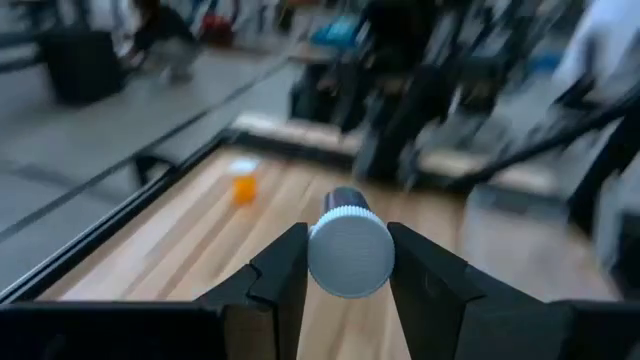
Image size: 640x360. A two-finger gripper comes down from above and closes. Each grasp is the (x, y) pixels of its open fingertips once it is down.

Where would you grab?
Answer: [[229, 183], [261, 183]]

